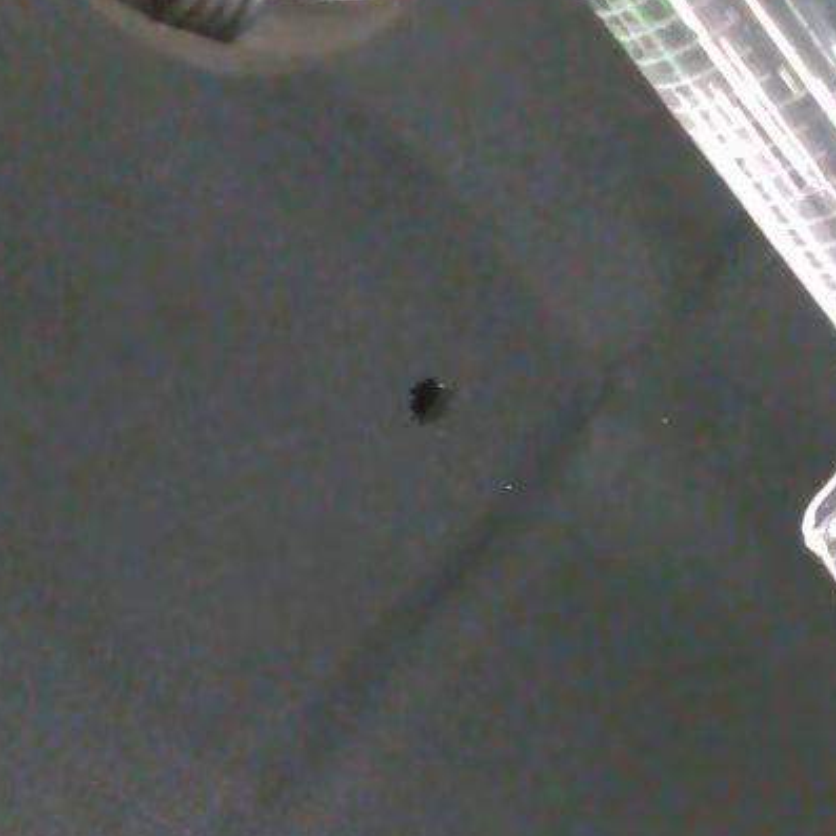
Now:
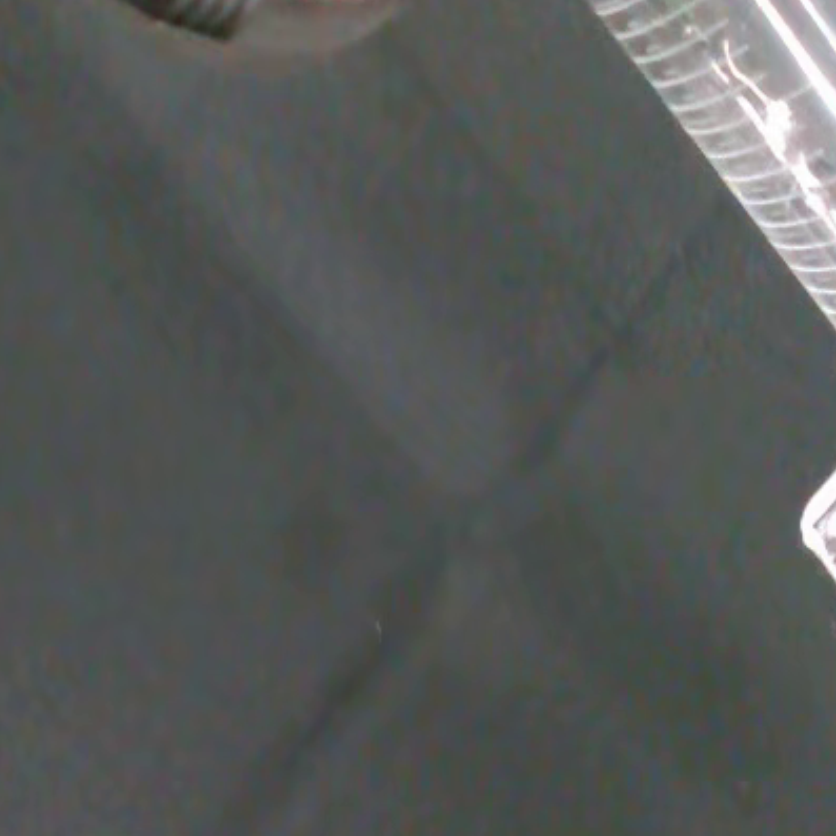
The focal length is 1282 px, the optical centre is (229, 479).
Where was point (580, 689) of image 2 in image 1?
[737, 554]
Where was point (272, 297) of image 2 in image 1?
[383, 130]
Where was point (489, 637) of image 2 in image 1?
[632, 496]
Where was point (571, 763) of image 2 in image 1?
[727, 633]
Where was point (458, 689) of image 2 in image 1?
[596, 551]
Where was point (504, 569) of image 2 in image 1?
[649, 423]
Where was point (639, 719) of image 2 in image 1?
[806, 587]
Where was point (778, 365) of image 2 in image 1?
out of view
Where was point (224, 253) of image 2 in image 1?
[329, 82]
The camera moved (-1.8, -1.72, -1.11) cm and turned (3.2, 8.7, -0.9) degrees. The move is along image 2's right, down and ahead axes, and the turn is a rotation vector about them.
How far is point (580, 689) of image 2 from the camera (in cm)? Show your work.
Match in image 1: (737, 554)
Lens distortion: small
With the camera's turn undone = (737, 554) rotated by (-3.2, -8.7, 0.9) degrees = (523, 627)
Disparity in y = 627 - 689 = -62 px
Pixels from centre = 627 - 479 = 148 px
Depth = (focal length * move down - pixels from centre * move ahead) / disparity = (1282 * (-1.72) - 148 * (-1.11)) / (-62) = (-2205.04 - (-164.28)) / (-62) = -2040.76 / (-62) = 32.9 cm
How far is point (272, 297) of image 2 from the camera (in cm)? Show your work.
Match in image 1: (383, 130)
Lens distortion: small
With the camera's turn undone = (383, 130) rotated by (-3.2, -8.7, 0.9) degrees = (192, 209)
Disparity in y = 209 - 297 = -88 px
Pixels from centre = 209 - 479 = -270 px
Depth = (focal length * move down - pixels from centre * move ahead) / disparity = (1282 * (-1.72) - (-270) * (-1.11)) / (-88) = (-2205.04 - 299.7) / (-88) = -2504.74 / (-88) = 28.5 cm
